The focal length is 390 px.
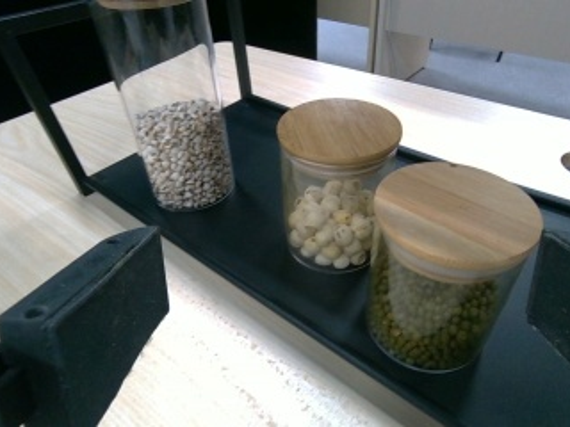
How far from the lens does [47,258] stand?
0.305 metres

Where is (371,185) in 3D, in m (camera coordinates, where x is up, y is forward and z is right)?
(0.016, 0.227, 0.051)

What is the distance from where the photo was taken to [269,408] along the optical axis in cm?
20.4

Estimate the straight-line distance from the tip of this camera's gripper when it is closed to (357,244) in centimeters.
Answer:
14.5

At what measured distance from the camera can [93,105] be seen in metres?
0.517

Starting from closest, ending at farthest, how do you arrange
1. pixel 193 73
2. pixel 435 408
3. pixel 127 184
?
1. pixel 435 408
2. pixel 193 73
3. pixel 127 184

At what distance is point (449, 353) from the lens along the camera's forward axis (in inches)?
7.68

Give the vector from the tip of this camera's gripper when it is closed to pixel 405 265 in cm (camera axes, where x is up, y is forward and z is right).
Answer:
(-1.7, 5.7, 3.7)

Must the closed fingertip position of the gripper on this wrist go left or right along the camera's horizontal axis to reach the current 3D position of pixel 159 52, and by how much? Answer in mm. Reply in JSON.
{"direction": "left", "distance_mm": 96}

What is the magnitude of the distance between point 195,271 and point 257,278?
1.89 inches

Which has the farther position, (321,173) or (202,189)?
(202,189)

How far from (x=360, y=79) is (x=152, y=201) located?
35.3 centimetres

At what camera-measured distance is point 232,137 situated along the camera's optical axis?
0.414 meters

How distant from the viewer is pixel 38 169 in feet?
1.331

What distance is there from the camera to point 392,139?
223 millimetres

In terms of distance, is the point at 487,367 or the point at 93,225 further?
the point at 93,225

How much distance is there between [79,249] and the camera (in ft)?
1.019

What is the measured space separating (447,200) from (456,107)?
335 mm

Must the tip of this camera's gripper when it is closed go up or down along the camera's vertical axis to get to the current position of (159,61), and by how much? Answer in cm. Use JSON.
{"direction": "up", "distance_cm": 10.5}

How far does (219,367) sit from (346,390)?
0.239ft

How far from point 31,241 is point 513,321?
1.181ft

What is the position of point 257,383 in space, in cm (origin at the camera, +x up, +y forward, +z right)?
(-9.4, 21.5, -1.5)

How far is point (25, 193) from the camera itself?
1.235 feet

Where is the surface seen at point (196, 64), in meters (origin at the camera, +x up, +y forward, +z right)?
(0.100, 0.264, -0.059)

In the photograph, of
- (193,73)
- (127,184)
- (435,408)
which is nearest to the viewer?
(435,408)

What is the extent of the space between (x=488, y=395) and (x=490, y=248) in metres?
0.093

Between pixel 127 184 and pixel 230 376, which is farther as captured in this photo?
pixel 127 184
